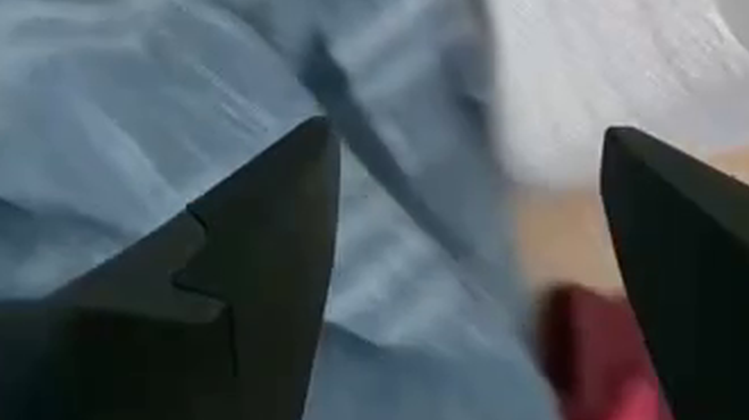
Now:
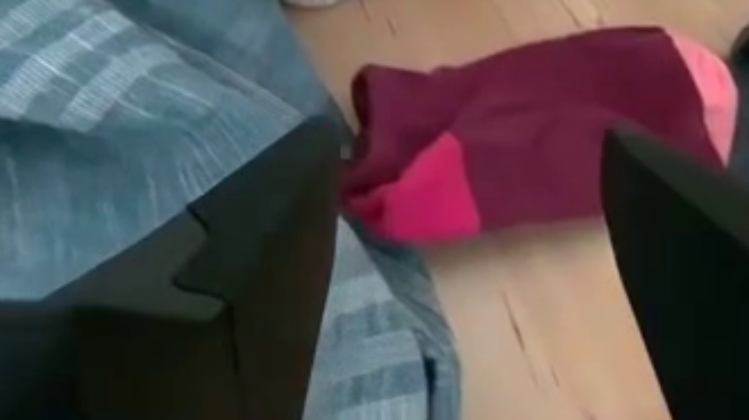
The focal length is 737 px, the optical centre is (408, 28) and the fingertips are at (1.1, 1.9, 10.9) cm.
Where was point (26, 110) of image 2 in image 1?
[347, 320]
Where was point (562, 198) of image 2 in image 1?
out of view
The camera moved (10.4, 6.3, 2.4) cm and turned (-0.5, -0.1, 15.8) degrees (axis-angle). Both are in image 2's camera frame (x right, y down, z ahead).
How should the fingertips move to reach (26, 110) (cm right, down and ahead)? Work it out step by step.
Match in image 1: (347, 320)
Lens distortion: small
With the camera's turn undone = (347, 320) rotated by (0.5, 0.1, -15.8) degrees = (429, 318)
Shift in x = 429 - 26 = 403 px
Pixels from centre = 429 - 408 = 21 px
Depth = (focal length · move right - pixels from centre · move ahead) / shift = (737 · 10.4 - 21 · 2.4) / 403 = (7664.8 - 50.4) / 403 = 7614.4 / 403 = 18.9 cm
Right of the camera = (x - centre x) · depth / focal length = (26 - 408) · 18.9 / 737 = -9.8 cm
Down from the camera = (y - centre y) · depth / focal length = (110 - 28) · 18.9 / 737 = 2.1 cm
From the fingertips = (right, down, depth) - fingertips = (-9.8, 2.1, 18.9) - (1.1, 1.9, 10.9) = (-10.9, 0.2, 8.0) cm
Between the fingers? no
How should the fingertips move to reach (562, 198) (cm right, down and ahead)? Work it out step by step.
Match in image 1: out of view, so can't triangulate
Estimated depth ≈ 24.5 cm
Right of the camera = (x - centre x) · depth / focal length = (562 - 408) · 24.5 / 737 = 5.1 cm
Down from the camera = (y - centre y) · depth / focal length = (198 - 28) · 24.5 / 737 = 5.7 cm
From the fingertips = (right, down, depth) - fingertips = (5.1, 5.7, 24.5) - (1.1, 1.9, 10.9) = (4.0, 3.8, 13.6) cm
Between the fingers? no
